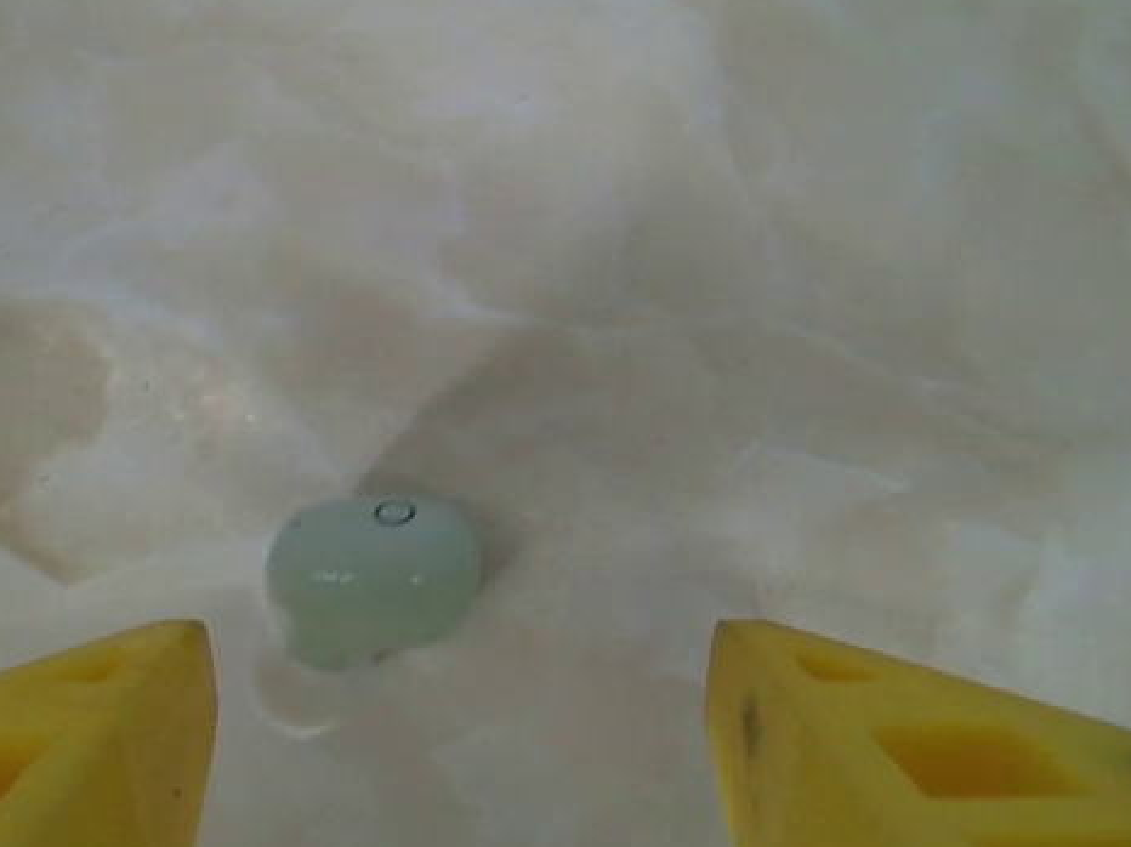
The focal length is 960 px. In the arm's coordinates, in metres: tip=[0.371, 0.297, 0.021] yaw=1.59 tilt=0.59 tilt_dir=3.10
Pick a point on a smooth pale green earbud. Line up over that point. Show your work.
Smooth pale green earbud: pixel (372, 571)
Where the gripper would land: (458, 645)
Offset right in the image ~ -0.009 m
Offset up in the image ~ 0.009 m
Image right, in the arm's axes = (cos(yaw), sin(yaw)) = (cos(1.59), sin(1.59)) = (-0.019, 1.000)
Image up, in the arm's axes = (-sin(yaw), cos(yaw)) = (-1.000, -0.019)
Move = offset right * image right + offset up * image up = -0.009 * (-0.019, 1.000) + 0.009 * (-1.000, -0.019) = (-0.009, -0.009) m
New position = tip + move = (0.371, 0.297) + (-0.009, -0.009) = (0.362, 0.288) m
Length of the move = sqrt((-0.009)**2 + (-0.009)**2) = 0.013 m
Lined up to begin with (within 0.02 m)? 0.013 < 0.02, so yes
